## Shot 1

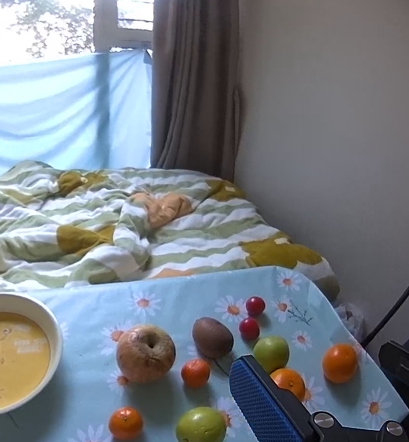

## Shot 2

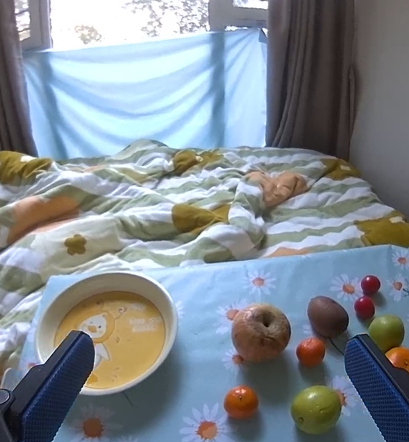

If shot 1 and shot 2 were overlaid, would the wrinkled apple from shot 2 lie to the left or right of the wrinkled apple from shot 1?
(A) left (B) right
B
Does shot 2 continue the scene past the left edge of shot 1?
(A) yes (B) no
A
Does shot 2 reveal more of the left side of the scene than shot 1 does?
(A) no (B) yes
B
